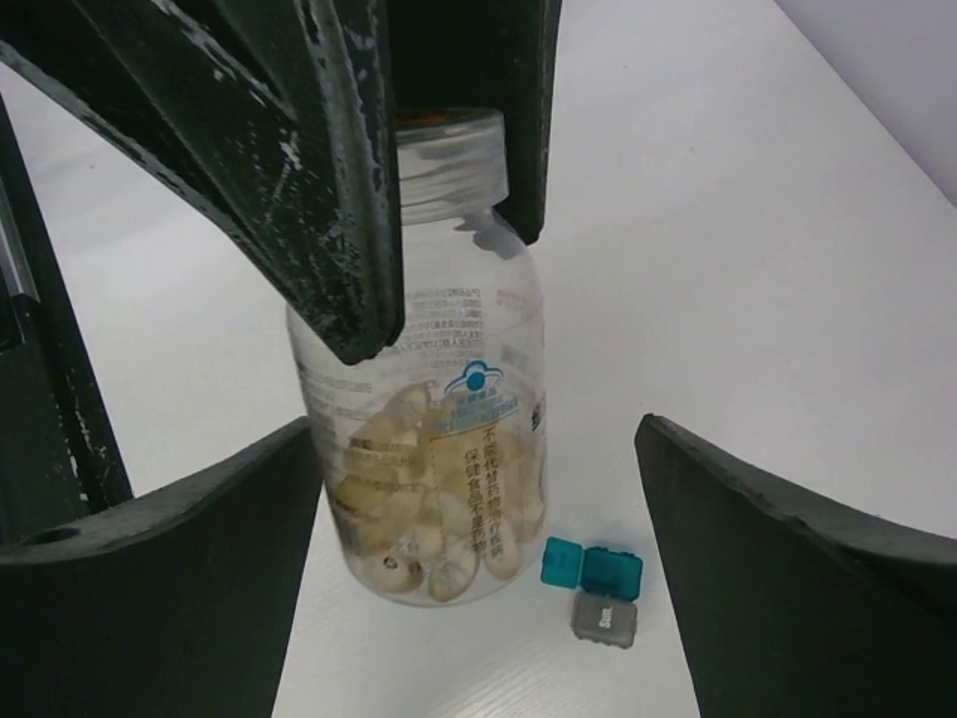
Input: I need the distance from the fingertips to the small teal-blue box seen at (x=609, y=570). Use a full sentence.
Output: The straight-line distance between the gripper tips and the small teal-blue box seen at (x=609, y=570) is 0.275 meters.
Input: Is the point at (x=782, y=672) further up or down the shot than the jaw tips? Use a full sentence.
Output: The point at (x=782, y=672) is further down in the shot.
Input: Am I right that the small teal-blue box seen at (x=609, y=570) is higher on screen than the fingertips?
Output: No.
